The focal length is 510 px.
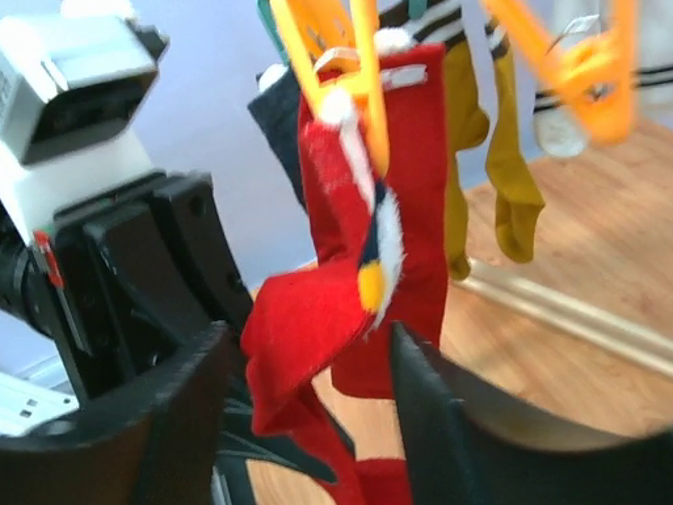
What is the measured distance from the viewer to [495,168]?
48.3cm

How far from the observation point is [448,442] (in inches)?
3.55

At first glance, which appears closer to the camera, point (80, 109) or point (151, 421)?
point (151, 421)

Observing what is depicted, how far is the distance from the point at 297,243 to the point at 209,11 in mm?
344

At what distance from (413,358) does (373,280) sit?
0.021 m

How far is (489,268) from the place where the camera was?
1.948ft

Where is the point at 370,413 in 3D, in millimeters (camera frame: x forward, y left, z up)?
(546, -37, -174)

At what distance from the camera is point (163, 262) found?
0.174m

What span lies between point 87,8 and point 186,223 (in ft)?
0.243

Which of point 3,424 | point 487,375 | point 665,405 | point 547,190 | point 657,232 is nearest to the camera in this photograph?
point 3,424

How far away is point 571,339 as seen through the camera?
548 mm

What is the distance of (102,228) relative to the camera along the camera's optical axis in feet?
0.527

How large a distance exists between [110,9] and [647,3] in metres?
0.450

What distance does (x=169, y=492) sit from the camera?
0.289ft

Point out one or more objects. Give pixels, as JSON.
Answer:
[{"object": "orange clip", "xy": [352, 49]}]

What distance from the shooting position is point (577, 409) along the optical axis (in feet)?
1.614

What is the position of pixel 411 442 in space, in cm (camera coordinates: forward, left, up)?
(12.3, -1.8, -4.6)

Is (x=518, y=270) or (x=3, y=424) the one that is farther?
(x=518, y=270)
